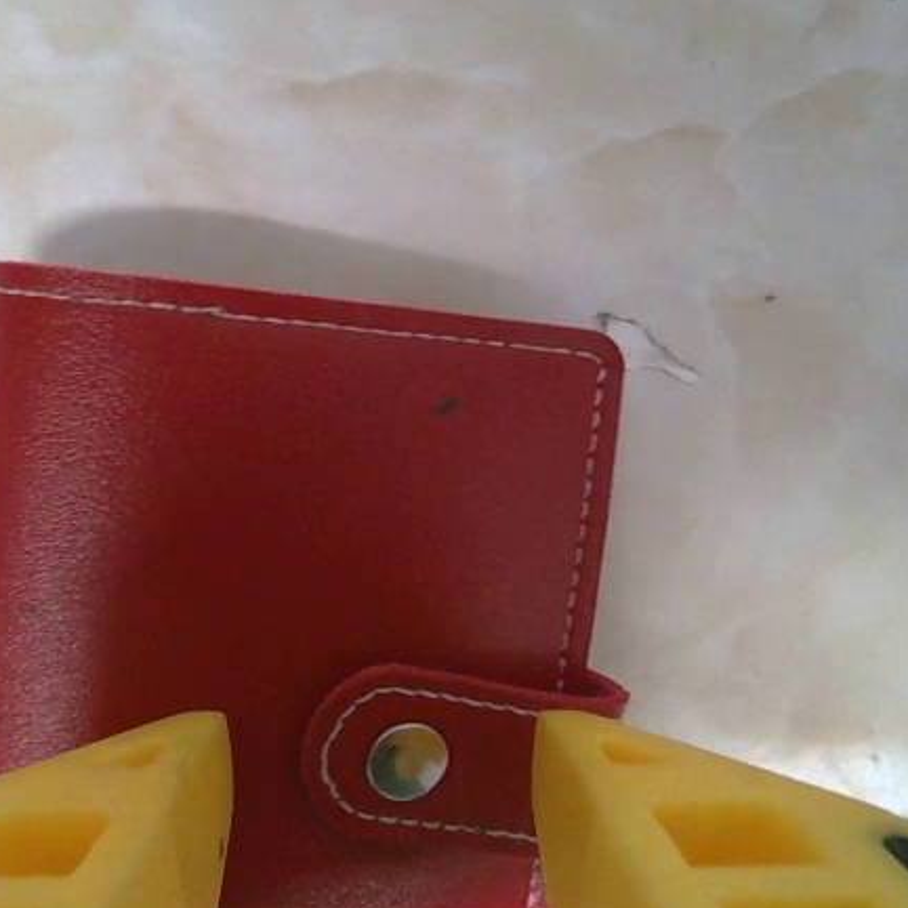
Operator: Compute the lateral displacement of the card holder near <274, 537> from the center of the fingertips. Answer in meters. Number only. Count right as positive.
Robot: -0.012
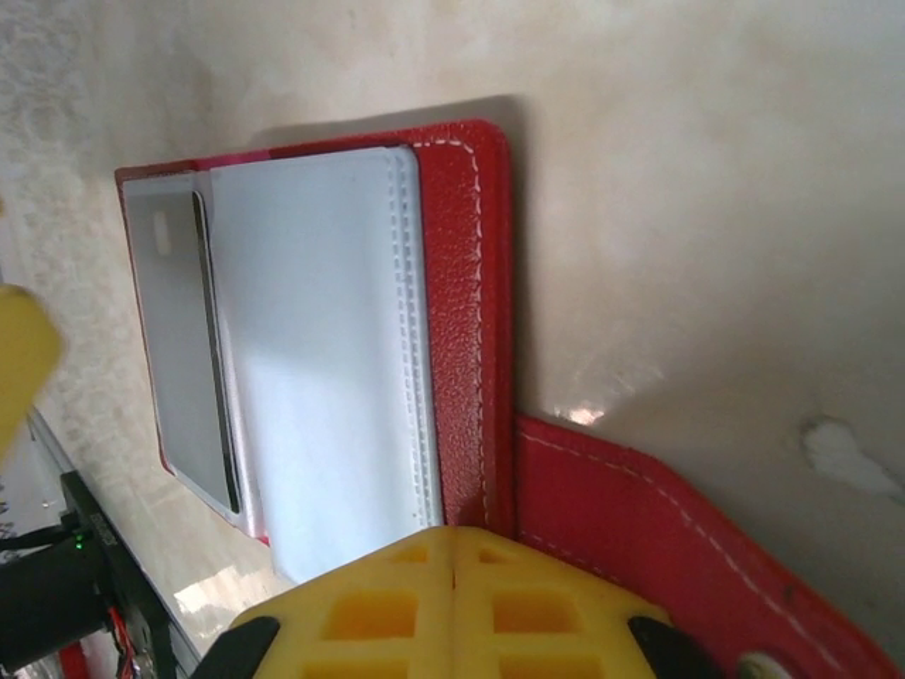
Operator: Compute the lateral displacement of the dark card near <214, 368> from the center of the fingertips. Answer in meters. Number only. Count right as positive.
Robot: -0.061
